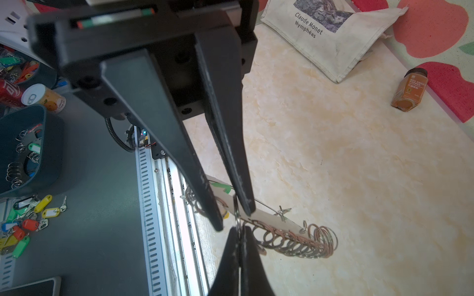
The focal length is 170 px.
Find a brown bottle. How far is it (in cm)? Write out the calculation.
Position in the image: (407, 98)
Edge pixels: (402, 110), (421, 68)
Span in pixels = √((421 − 402)² + (110 − 68)²) = 46 px
Physical span ≈ 11.6 cm
Distance from the camera = focal length × physical span ÷ span in pixels = 170 × 11.6 ÷ 46 = 42.9 cm
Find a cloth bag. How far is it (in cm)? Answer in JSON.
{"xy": [331, 34], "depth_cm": 46.8}
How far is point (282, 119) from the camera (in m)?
0.479
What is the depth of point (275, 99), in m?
0.502
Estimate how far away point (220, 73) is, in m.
0.074
